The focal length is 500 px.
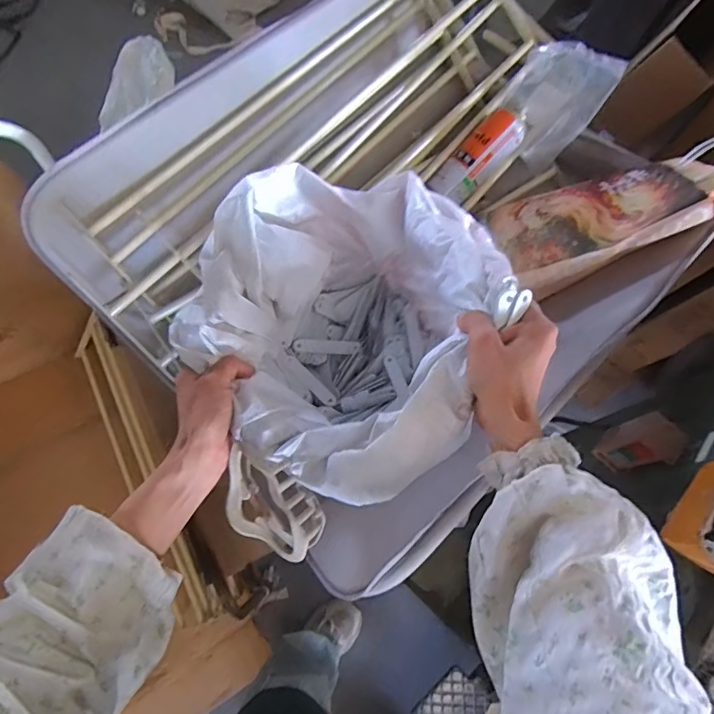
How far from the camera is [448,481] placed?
509 mm

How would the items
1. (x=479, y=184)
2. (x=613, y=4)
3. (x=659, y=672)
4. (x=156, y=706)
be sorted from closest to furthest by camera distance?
(x=659, y=672)
(x=479, y=184)
(x=156, y=706)
(x=613, y=4)

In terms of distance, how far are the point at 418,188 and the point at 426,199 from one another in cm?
2.0

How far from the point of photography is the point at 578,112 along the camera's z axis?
2.590 feet

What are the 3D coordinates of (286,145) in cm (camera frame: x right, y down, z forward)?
(-10.9, -32.4, 76.2)

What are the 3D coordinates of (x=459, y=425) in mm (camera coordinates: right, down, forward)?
(83, 55, 400)

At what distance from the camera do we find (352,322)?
0.684 m

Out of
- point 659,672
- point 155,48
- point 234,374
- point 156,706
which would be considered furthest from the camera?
point 156,706

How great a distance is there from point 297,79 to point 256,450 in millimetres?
620

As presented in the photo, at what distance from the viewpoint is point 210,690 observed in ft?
3.533

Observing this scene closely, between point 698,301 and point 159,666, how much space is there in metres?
1.532

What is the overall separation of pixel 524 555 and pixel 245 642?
971 mm

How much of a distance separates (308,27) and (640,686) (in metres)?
0.872

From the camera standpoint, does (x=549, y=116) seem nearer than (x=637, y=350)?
Yes

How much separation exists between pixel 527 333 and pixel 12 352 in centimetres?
124.5

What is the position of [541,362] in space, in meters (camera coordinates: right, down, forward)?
(0.140, 0.004, 0.378)

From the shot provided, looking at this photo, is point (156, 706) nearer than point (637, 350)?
Yes

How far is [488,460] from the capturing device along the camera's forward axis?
1.198 feet

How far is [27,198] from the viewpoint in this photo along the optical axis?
0.635 meters

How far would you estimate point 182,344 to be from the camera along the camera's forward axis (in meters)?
0.447

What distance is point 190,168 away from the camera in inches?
28.33

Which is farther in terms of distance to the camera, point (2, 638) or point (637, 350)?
point (637, 350)

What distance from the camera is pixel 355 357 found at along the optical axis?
657 millimetres
